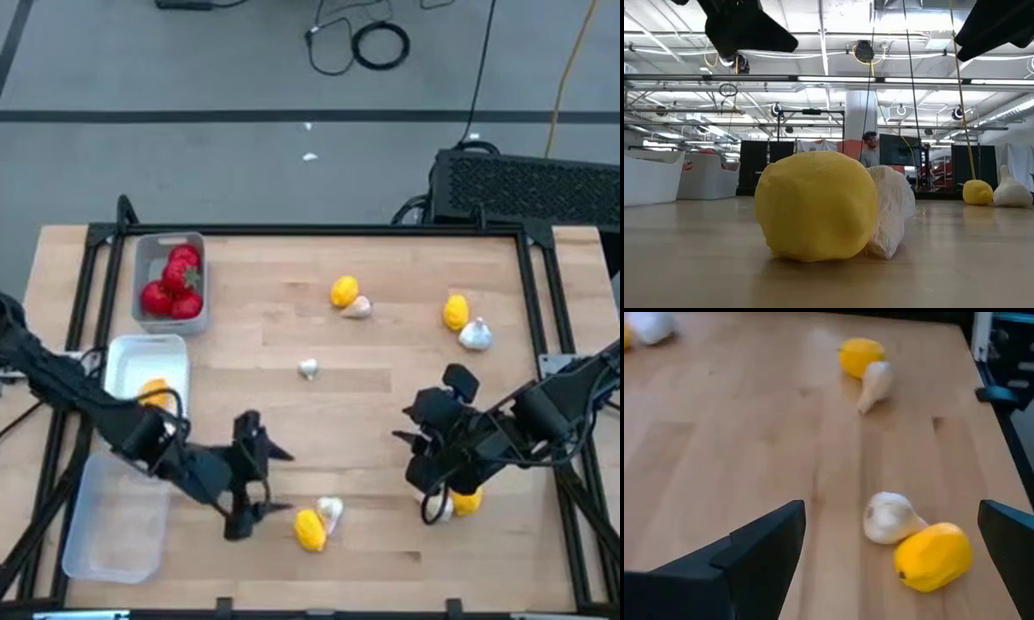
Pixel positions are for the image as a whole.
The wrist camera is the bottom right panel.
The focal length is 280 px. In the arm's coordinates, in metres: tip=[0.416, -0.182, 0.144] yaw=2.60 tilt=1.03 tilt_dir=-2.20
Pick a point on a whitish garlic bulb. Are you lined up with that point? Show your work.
Whitish garlic bulb: pixel (890, 517)
Where the gripper would land, going straight down: (857, 605)
Gap right in the picture ≈ 0.022 m
Gap up in the picture ≈ 0.058 m
Picture right, in the arm's axes = (cos(yaw), sin(yaw)) = (cos(2.60), sin(2.60)) = (-0.857, 0.516)
Picture up, in the arm's axes = (-sin(yaw), cos(yaw)) = (-0.516, -0.857)
Move = gap right * picture right + gap up * picture up = 0.022 * (-0.857, 0.516) + 0.058 * (-0.516, -0.857) = (-0.049, -0.038) m
Target = tip + move = (0.416, -0.182) + (-0.049, -0.038) = (0.367, -0.220) m
Distance to move = sqrt((-0.049)^2 + (-0.038)^2) = 0.062 m
Lined up (within 0.02 m)? 0.062 >= 0.02, so no
